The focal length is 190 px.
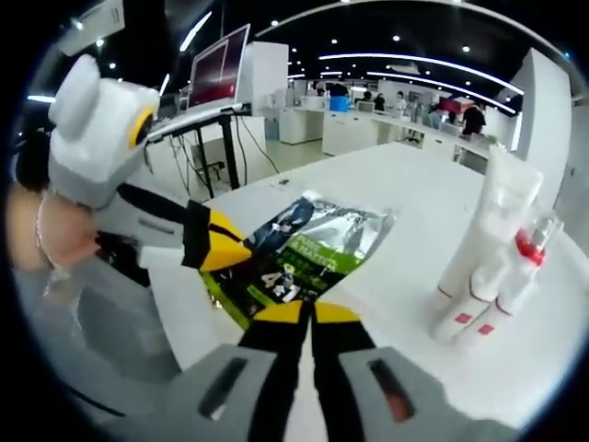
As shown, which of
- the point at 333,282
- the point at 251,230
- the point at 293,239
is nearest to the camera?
the point at 333,282

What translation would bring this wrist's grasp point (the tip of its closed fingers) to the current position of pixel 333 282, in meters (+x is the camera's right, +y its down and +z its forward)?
(0.010, -0.007, 0.006)

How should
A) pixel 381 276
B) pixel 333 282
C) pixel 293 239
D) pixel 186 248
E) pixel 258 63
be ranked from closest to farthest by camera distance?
pixel 186 248 < pixel 333 282 < pixel 293 239 < pixel 381 276 < pixel 258 63

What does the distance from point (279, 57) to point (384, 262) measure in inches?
186.97

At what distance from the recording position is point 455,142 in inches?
62.64

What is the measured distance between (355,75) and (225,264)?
6.218m

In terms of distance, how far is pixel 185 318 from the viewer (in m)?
0.168

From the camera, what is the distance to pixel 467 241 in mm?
127

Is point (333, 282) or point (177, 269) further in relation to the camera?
point (177, 269)

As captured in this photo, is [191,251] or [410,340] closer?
[191,251]

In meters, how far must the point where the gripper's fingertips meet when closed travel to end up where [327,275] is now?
0.017

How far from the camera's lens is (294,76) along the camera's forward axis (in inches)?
183.15

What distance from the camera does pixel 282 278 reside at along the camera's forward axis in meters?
0.145

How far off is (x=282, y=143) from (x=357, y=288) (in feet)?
12.712

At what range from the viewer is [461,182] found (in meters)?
0.510

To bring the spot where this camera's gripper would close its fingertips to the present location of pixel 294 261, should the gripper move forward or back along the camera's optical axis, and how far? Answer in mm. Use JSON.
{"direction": "forward", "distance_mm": 27}

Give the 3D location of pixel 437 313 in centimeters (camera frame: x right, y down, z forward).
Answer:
(16.1, 11.7, 16.9)

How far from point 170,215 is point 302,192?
30.7 centimetres

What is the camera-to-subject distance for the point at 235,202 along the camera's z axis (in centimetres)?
37.8

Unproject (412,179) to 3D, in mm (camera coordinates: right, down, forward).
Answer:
(319, -110, 495)

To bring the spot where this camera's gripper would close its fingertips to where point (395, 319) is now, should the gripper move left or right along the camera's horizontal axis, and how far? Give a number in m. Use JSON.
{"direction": "right", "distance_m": 0.089}

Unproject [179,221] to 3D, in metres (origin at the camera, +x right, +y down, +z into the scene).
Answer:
(-0.092, 0.004, 0.121)

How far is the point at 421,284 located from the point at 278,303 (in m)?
0.192

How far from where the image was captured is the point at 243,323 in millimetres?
123

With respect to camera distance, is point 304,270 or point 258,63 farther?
point 258,63

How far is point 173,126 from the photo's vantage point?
12.01 inches

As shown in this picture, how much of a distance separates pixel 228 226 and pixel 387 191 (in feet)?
1.241
